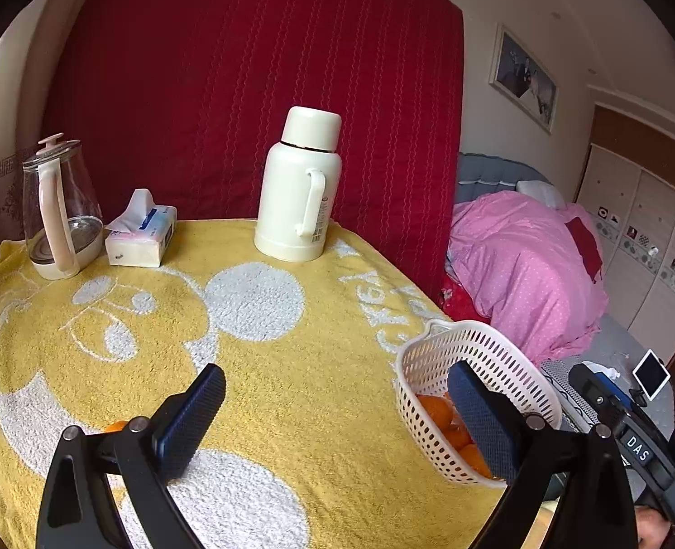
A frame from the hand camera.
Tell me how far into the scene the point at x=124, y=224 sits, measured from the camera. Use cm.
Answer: roughly 32.3 cm
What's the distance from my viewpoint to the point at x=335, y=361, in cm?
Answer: roughly 29.4 cm
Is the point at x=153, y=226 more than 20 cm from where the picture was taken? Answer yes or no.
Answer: yes
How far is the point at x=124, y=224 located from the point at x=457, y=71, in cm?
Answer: roughly 147.2 cm
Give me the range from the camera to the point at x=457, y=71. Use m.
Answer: roughly 1.013 m
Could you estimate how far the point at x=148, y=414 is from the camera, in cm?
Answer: roughly 17.9 cm
